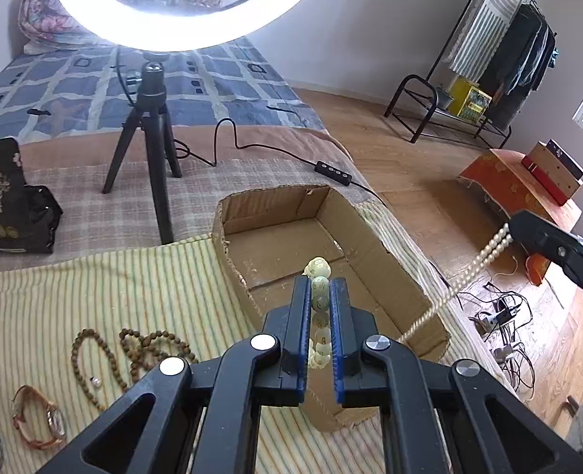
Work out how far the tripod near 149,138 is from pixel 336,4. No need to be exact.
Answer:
1.6 metres
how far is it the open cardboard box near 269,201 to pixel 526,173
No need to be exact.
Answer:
1.7 metres
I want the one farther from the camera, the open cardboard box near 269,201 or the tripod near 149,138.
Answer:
The open cardboard box
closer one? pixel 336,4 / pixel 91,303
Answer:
Pixel 91,303
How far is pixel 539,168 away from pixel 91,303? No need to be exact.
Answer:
2.0 metres
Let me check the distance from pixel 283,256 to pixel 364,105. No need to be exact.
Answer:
1.8 metres
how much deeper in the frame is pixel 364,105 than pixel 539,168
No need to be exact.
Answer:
0.6 metres
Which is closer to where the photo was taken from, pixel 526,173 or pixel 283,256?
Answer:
Pixel 283,256
